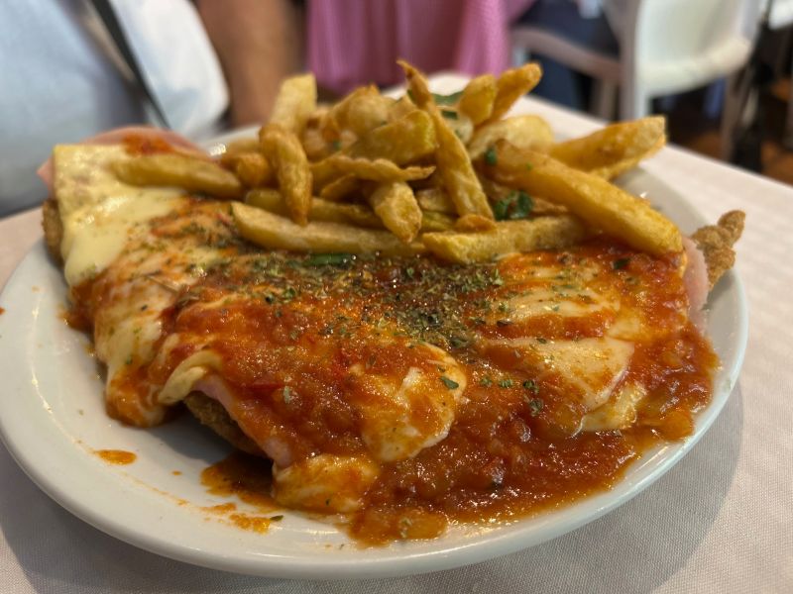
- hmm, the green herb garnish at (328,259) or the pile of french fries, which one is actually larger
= pile of french fries
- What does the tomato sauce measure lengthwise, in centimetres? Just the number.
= 19.0
